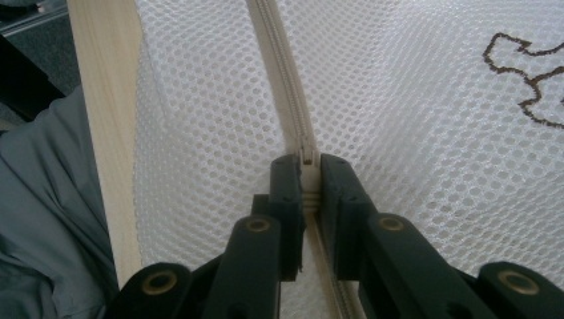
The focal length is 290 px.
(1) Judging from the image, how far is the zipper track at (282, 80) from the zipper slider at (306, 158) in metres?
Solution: about 0.033 metres
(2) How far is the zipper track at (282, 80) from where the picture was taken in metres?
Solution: about 0.112 metres
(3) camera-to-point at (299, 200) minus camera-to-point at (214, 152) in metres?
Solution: about -0.030 metres
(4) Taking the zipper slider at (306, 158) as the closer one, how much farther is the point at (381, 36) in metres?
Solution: about 0.045 metres
